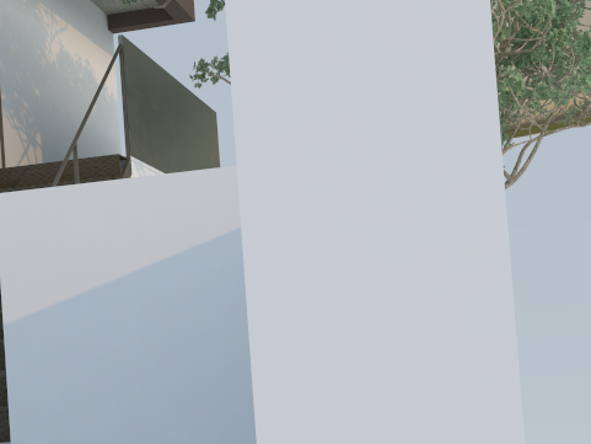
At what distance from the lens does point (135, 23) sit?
12.5 meters

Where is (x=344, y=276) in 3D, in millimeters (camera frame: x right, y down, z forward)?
(90, 100, 2011)

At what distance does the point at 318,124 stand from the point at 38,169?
24.1 feet

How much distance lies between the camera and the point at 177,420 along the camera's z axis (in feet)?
20.2

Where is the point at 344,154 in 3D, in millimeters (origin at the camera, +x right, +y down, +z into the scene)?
(90, -123, 2037)

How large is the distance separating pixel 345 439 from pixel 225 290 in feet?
13.9

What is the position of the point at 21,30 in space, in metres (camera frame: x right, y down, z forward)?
(-2.53, -1.76, 10.08)

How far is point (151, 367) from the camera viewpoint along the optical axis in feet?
20.4

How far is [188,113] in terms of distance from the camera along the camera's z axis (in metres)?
11.2

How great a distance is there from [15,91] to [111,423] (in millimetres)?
4495

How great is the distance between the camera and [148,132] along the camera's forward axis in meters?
9.72

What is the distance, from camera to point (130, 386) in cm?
623

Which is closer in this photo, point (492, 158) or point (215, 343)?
point (492, 158)

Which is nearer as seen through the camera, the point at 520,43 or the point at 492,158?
the point at 492,158

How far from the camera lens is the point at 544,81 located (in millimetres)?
13649

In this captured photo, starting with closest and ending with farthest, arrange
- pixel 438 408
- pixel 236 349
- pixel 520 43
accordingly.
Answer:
pixel 438 408 < pixel 236 349 < pixel 520 43

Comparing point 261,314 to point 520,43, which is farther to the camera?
point 520,43

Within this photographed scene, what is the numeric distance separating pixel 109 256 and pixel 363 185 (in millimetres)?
4489

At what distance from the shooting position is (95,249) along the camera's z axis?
6358mm

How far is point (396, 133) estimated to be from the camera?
2025mm

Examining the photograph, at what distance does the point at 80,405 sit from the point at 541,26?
29.7 ft

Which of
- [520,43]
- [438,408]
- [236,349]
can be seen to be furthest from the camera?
[520,43]

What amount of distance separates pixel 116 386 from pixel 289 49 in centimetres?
448
